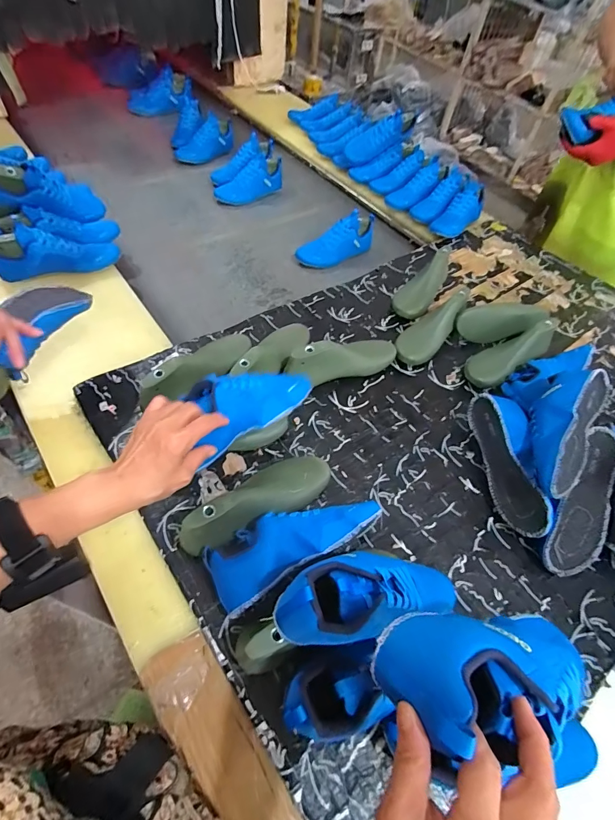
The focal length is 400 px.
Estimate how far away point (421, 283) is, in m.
0.851
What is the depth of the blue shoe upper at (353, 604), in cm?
43.5
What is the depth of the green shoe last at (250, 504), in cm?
54.5
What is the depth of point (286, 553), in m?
0.482
